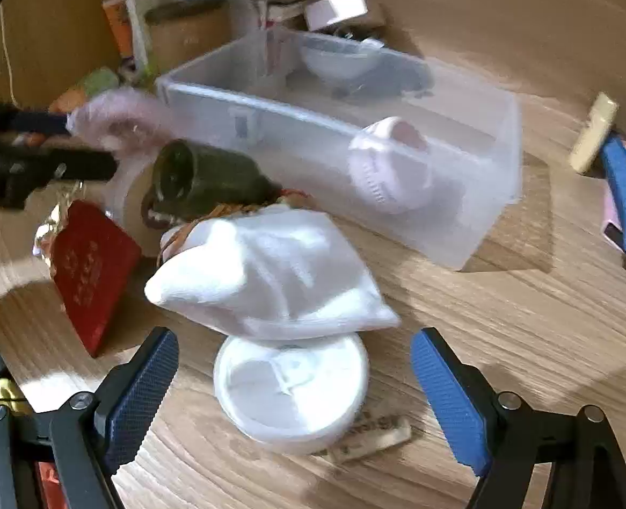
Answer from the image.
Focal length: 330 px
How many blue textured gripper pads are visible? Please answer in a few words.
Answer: Two pads
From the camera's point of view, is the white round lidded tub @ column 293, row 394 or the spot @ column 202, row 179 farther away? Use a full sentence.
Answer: Of the spot @ column 202, row 179 and the white round lidded tub @ column 293, row 394, the camera is farther from the spot @ column 202, row 179.
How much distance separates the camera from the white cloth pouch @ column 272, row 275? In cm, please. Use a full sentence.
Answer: The white cloth pouch @ column 272, row 275 lies at roughly 12.8 cm from the camera.
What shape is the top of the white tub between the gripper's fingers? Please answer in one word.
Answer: Round
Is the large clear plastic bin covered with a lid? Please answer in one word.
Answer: No
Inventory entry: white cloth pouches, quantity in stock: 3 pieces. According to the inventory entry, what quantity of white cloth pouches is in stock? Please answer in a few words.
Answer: 3 pieces
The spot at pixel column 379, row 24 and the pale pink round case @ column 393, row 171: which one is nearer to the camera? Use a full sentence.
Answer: Checking the spot at pixel column 379, row 24 against the pale pink round case @ column 393, row 171, the one with less depth is the pale pink round case @ column 393, row 171.
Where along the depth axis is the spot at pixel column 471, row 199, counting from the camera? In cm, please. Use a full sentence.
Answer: The distance from the camera to the spot at pixel column 471, row 199 is 15.8 cm.
